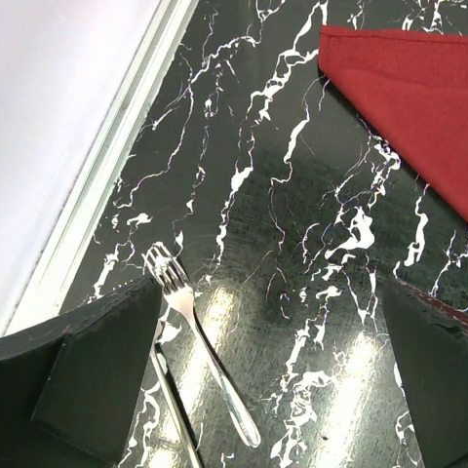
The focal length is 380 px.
Operator: distance left right from fingers to the fork seen at 165,267?
Robot: left by 103 mm
Operator: In the approach direction, what's the distance between the fingertips and the fork seen at 165,267?
Robot: approximately 123 mm
